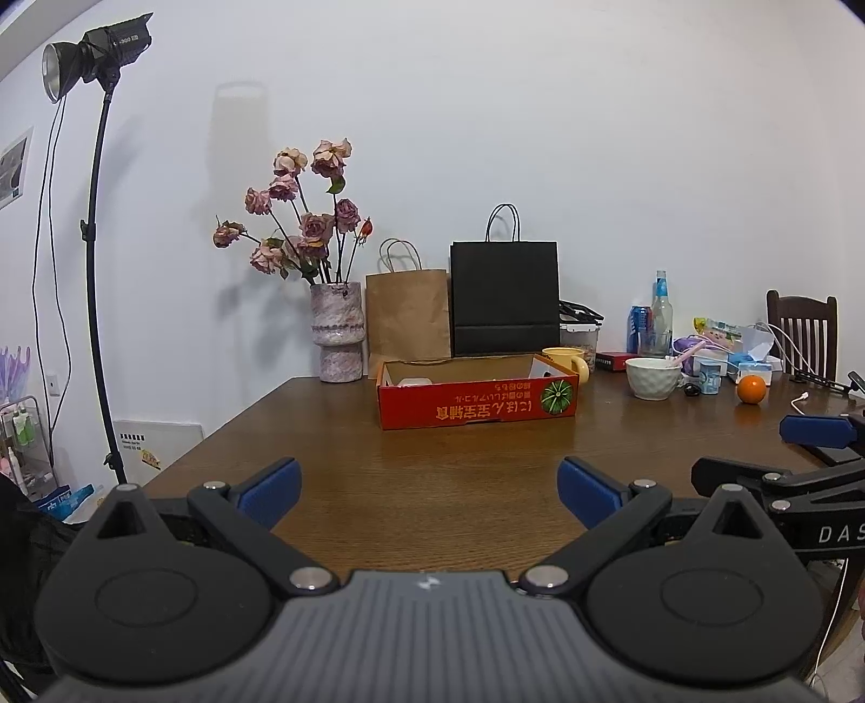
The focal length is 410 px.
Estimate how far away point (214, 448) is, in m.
0.55
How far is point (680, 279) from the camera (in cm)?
102.0
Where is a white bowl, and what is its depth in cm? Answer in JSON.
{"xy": [653, 379], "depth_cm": 68.3}
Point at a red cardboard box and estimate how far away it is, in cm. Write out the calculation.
Position in the image: (473, 389)
Edge pixels: (377, 396), (577, 385)
Size in pixels = sqrt((577 - 377)^2 + (396 - 385)^2) = 200 px
Actual size: about 32.5 cm
Distance = focal length * actual size / size in pixels = 410 * 32.5 / 200 = 66.6 cm
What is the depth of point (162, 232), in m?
1.01
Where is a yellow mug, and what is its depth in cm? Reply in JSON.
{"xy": [572, 355], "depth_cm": 81.8}
